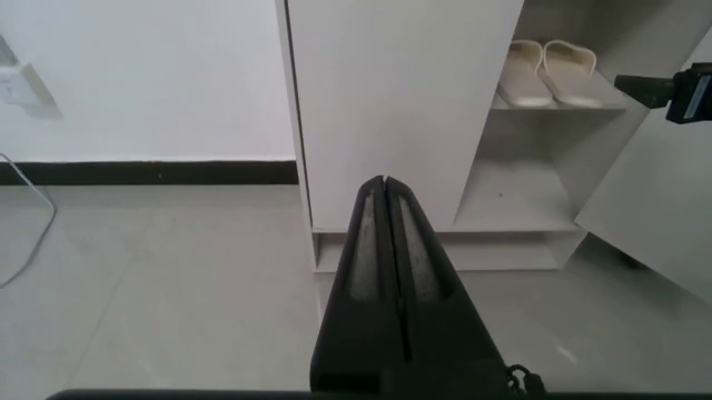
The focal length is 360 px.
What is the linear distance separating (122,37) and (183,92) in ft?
0.366

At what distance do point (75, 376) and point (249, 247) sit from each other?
30.4 centimetres

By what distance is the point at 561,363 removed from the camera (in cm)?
53.6

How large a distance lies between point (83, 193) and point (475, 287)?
2.551ft

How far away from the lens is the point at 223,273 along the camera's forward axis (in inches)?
24.44

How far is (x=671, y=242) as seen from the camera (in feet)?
1.531

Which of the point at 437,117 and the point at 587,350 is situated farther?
the point at 587,350

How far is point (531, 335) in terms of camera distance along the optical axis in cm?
56.4

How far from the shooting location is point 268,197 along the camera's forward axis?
2.383 ft

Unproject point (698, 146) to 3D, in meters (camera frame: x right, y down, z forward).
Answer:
(0.387, -0.068, 0.396)

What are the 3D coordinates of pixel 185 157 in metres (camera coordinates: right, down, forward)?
(-0.323, -0.096, 0.702)

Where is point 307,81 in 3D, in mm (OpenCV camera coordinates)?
(-44, -126, 363)

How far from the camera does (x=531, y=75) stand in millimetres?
480

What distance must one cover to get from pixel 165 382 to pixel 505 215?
1.812 feet

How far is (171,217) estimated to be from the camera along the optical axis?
2.270 ft

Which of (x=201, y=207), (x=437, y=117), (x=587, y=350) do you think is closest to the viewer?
(x=437, y=117)

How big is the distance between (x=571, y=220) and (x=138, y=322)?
0.683 metres

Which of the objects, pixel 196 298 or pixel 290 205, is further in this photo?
pixel 290 205

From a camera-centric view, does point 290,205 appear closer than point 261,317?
No

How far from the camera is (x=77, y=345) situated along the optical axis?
0.542m

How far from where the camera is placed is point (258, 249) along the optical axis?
0.652 metres

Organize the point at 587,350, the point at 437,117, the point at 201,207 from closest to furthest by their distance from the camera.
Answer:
the point at 437,117 → the point at 587,350 → the point at 201,207

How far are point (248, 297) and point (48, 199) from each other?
1.546 ft
